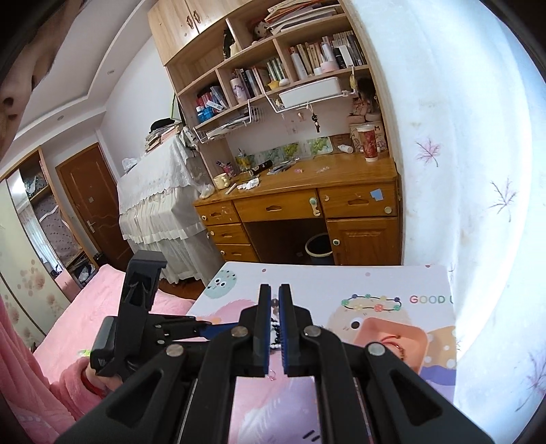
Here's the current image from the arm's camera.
1. What is the distance between the camera and point (374,302)? A rough figure will do.
0.4m.
2. Depth reading at point (182,167)? A rough figure will do.
1.3m.
3. camera to point (268,227) distance pls
A rough figure will do.
1.4m.
4. 2m — is point (214,218) closer than that to the camera?
Yes.
5. Compute the depth of point (358,201) in camera coordinates. A rough figure will do.
0.8m.
6. how about point (134,127), is it farther than 3m from the camera
No.
7. I want to know how far point (177,208) is from the camera. A rough figure will do.
1.3m.
